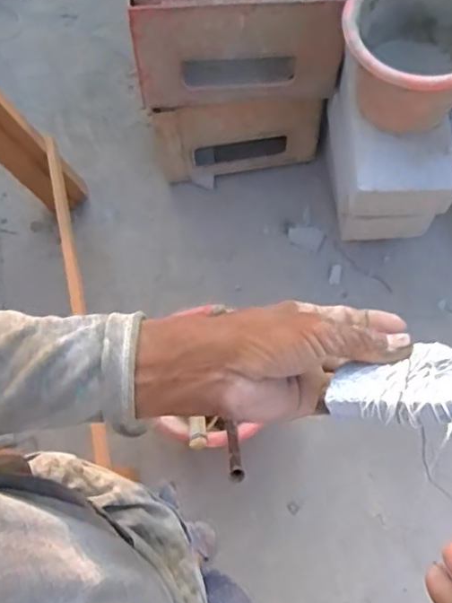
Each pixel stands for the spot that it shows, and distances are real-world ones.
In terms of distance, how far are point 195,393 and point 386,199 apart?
0.968m

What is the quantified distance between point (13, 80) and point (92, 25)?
29.6cm

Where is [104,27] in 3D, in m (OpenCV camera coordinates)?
(-0.374, -0.843, 1.890)

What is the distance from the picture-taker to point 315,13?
1196 mm

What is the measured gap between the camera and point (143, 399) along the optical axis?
1.201 feet

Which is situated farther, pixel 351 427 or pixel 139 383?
pixel 351 427

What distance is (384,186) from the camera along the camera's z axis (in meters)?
1.218

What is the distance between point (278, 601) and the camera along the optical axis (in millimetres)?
1313

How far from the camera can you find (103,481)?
534mm

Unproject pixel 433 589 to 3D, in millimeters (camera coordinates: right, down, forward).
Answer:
(94, 131, 278)

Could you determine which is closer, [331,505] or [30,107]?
[331,505]

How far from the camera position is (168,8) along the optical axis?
1.181 m

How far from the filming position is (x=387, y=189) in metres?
1.211

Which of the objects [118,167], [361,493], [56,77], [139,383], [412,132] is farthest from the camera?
[56,77]

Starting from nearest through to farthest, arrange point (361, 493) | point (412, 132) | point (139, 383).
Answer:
point (139, 383)
point (412, 132)
point (361, 493)

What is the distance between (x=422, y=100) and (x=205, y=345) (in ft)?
3.064

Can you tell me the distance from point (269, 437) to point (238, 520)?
196 mm

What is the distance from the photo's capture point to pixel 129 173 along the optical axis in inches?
65.51

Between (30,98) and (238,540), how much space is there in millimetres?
1361

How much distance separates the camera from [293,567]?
1.347 metres

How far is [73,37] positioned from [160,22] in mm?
814

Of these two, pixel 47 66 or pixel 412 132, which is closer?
pixel 412 132

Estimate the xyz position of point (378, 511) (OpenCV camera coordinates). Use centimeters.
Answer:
(34.2, 46.9, 137.5)
